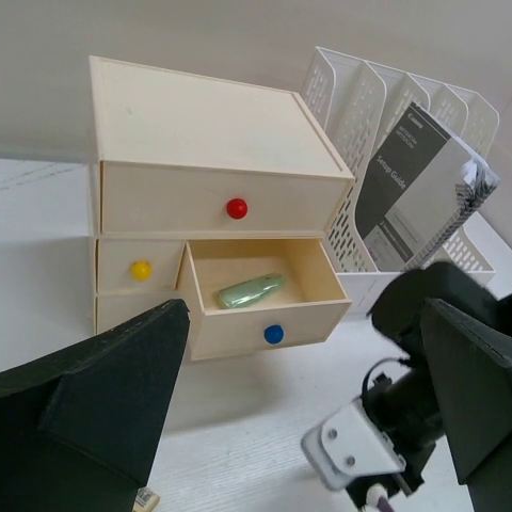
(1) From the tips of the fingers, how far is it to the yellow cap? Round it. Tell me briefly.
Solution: The straight-line distance between the gripper tips and the yellow cap is 11 inches.
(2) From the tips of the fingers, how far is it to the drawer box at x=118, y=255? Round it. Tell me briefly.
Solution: The straight-line distance between the gripper tips and the drawer box at x=118, y=255 is 11 inches.
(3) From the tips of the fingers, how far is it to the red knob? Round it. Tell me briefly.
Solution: The straight-line distance between the gripper tips and the red knob is 10 inches.
